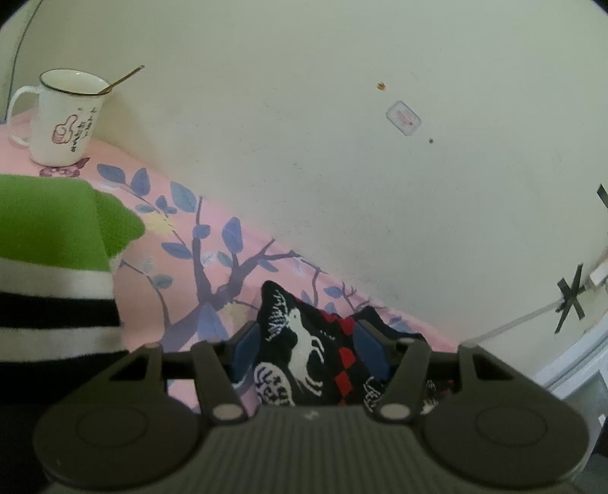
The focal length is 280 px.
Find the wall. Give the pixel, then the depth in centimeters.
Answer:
[380,151], 26.8 centimeters

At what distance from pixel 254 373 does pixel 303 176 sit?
0.647 feet

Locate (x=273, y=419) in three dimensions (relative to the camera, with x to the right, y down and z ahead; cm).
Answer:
(-0.8, 3.6, 5.9)

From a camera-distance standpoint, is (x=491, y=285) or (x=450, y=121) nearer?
(x=450, y=121)

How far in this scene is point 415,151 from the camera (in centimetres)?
26.5

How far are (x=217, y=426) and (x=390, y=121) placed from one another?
282 mm

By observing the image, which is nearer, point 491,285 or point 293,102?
point 293,102

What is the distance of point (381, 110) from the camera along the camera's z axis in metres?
0.244

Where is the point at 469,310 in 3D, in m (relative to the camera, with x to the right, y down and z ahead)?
(0.248, 0.069, 0.387)

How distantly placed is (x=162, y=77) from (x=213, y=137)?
0.303ft

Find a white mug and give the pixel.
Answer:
[63, 117]

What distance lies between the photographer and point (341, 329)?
0.978 feet

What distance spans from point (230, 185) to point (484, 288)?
0.369 meters

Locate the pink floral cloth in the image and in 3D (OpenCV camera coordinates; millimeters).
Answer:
(198,236), at (-110, -29, 266)

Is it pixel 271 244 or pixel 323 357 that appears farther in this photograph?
pixel 271 244

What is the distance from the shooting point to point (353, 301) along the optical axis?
0.357 metres

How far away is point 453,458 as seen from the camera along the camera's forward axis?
0.042 m

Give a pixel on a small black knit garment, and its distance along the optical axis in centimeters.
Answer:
(304, 353), 23.6 centimeters

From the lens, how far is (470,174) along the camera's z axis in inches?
10.75

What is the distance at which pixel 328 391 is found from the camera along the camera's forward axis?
226mm

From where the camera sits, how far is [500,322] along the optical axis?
402 millimetres
